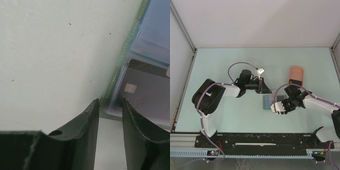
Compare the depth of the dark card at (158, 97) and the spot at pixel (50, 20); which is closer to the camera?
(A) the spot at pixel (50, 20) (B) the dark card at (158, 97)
(A) the spot at pixel (50, 20)
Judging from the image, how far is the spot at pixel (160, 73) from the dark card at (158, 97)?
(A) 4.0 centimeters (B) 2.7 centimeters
(B) 2.7 centimeters
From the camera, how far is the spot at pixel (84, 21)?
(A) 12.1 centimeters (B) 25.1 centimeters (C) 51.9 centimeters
(A) 12.1 centimeters
